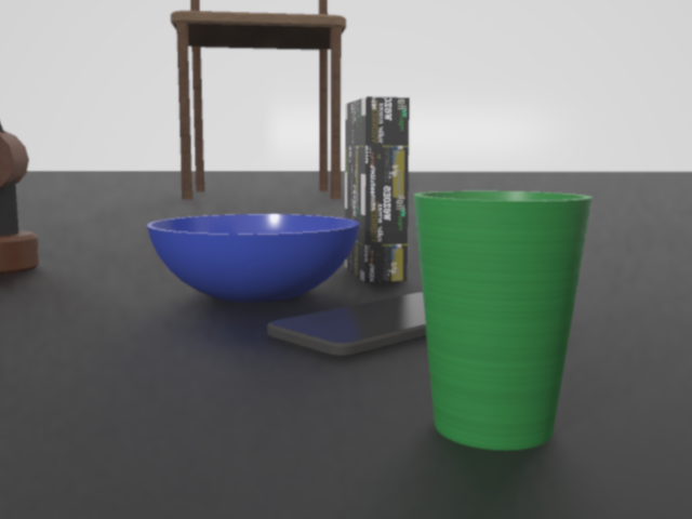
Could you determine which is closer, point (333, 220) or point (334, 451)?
point (334, 451)

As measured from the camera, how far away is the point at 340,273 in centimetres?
69.0

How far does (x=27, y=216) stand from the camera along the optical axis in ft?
4.25

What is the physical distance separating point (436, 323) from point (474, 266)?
0.03 meters

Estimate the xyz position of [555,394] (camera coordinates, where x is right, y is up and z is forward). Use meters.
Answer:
(0.083, -0.053, 0.281)

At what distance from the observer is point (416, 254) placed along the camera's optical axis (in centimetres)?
81.9

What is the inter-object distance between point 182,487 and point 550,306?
0.15 m

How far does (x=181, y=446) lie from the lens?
280 mm

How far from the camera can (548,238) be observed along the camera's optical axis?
0.26 meters

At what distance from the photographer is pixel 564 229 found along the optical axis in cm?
25.9

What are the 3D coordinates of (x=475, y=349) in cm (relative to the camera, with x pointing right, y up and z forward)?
(4.9, -3.4, 26.9)

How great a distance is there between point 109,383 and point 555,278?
0.22 m

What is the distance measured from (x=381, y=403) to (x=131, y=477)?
11.9 cm

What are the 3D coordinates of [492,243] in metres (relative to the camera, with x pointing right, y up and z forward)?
(0.053, 0.006, 0.257)

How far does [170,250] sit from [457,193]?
27.5 centimetres

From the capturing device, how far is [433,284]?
0.28 metres

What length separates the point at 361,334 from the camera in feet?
1.38

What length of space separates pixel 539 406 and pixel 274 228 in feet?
1.38

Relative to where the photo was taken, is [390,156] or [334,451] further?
[390,156]

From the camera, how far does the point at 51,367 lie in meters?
0.38
